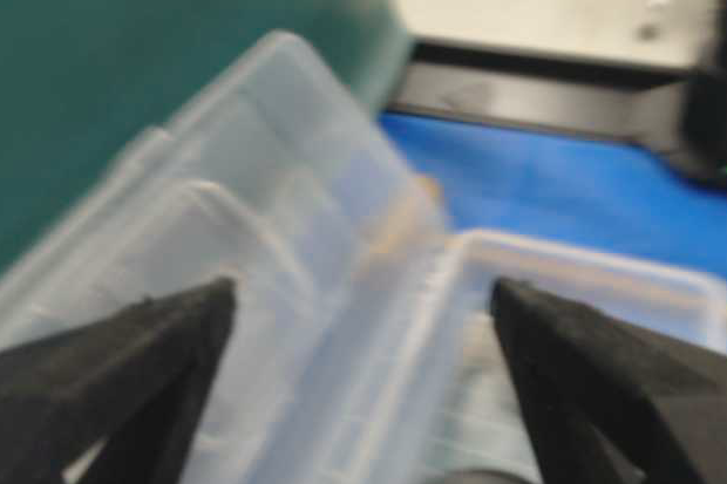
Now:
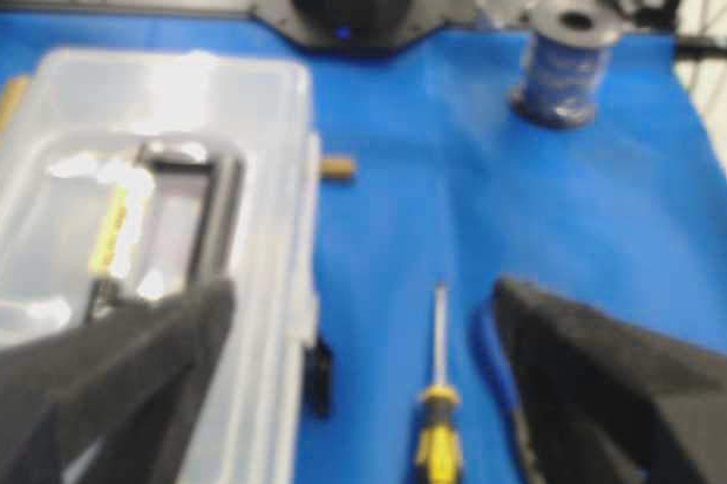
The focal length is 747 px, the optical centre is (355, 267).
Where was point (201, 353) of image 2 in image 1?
on the gripper
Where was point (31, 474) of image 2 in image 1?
on the gripper
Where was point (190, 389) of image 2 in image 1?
on the gripper
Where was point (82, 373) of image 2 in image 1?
on the gripper
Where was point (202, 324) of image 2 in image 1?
on the gripper
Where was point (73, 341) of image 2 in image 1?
on the gripper
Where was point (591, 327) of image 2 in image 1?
on the gripper
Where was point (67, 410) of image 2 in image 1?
on the gripper
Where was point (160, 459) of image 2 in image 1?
on the gripper
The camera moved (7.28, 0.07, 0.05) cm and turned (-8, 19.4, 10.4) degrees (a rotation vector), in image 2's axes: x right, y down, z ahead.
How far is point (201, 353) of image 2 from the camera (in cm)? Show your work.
Same point in image 1: it moves with the camera, so can't triangulate
Depth by eye ≈ 14.6 cm
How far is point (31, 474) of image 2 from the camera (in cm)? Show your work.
Same point in image 1: it moves with the camera, so can't triangulate
Depth by eye ≈ 9.0 cm
